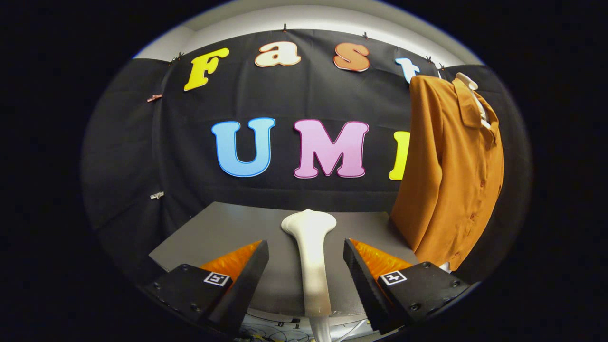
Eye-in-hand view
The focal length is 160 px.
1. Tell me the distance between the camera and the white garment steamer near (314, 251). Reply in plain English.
The white garment steamer near (314, 251) sits 223 mm from the camera.
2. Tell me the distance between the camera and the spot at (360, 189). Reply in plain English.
The spot at (360, 189) sits 810 mm from the camera.
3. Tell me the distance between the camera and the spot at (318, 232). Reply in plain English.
The spot at (318, 232) sits 272 mm from the camera.
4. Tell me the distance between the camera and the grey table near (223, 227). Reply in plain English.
The grey table near (223, 227) sits 317 mm from the camera.
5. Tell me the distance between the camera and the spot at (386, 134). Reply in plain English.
The spot at (386, 134) sits 723 mm from the camera.
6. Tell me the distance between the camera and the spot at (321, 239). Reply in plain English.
The spot at (321, 239) sits 259 mm from the camera.
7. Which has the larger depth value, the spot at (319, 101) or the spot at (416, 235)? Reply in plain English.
Checking the spot at (319, 101) against the spot at (416, 235), the farther from the camera turns out to be the spot at (319, 101).
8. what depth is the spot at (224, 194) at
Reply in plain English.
The estimated depth of the spot at (224, 194) from the camera is 766 mm.
